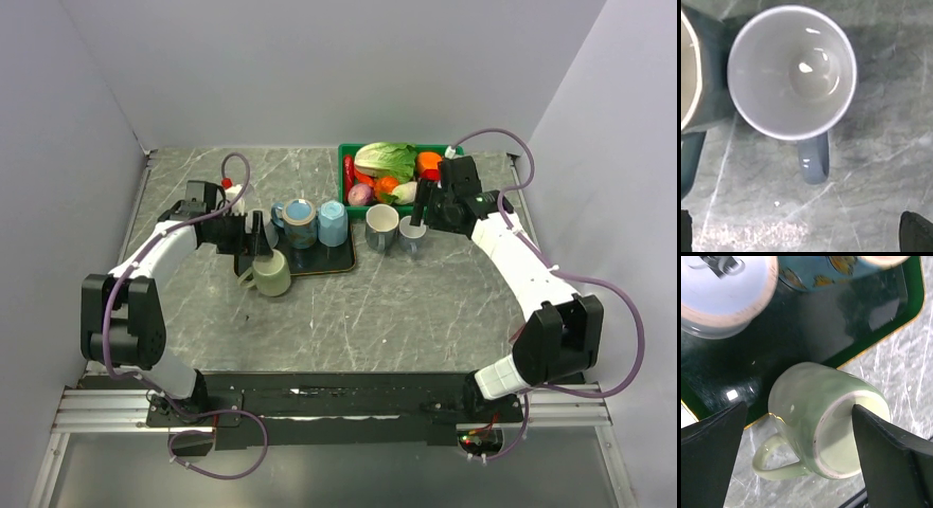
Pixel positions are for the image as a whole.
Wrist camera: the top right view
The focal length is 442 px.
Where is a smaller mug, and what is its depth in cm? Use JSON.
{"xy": [792, 72], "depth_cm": 30.7}
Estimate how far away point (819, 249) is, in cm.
33.7
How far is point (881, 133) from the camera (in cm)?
31.3
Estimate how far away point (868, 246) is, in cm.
33.0
